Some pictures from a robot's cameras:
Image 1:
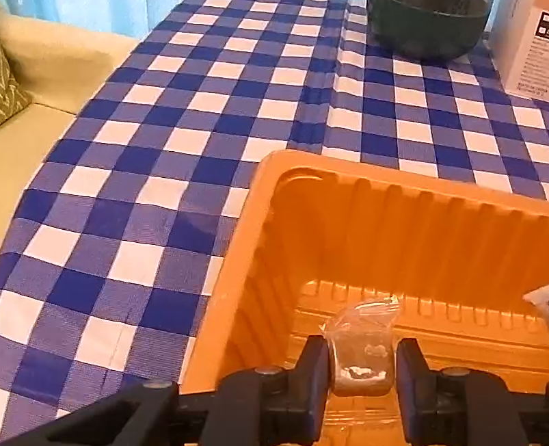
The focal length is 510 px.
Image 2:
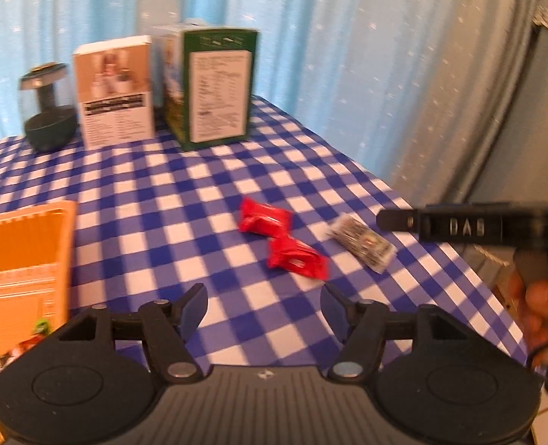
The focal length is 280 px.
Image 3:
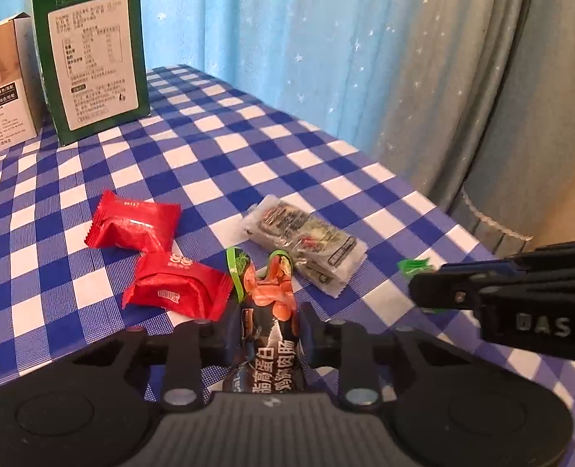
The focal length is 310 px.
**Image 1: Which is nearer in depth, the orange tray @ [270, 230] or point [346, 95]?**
the orange tray @ [270, 230]

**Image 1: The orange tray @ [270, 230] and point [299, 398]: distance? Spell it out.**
one hundred thirty-three millimetres

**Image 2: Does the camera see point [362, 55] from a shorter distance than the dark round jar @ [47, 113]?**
nope

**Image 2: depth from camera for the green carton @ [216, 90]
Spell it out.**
three hundred ninety-nine millimetres

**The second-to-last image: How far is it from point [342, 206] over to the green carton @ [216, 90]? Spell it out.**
two hundred fifty-nine millimetres

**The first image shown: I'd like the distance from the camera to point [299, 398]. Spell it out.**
ninety-eight millimetres

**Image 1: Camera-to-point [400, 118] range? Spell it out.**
three hundred ninety-six millimetres

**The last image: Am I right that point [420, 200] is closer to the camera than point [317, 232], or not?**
nope

